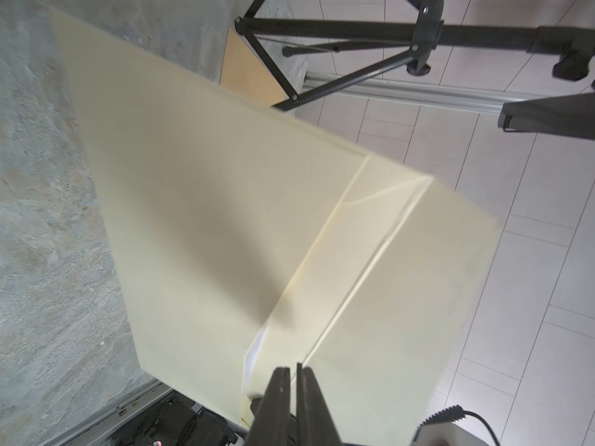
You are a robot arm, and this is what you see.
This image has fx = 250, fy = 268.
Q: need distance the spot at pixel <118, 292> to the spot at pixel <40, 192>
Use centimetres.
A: 15 centimetres
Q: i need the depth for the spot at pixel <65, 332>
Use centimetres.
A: 27 centimetres
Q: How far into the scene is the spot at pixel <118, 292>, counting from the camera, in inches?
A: 13 inches
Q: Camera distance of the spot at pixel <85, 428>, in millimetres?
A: 323 millimetres
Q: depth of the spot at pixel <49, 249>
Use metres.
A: 0.24 metres
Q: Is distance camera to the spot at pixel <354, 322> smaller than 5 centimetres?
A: no
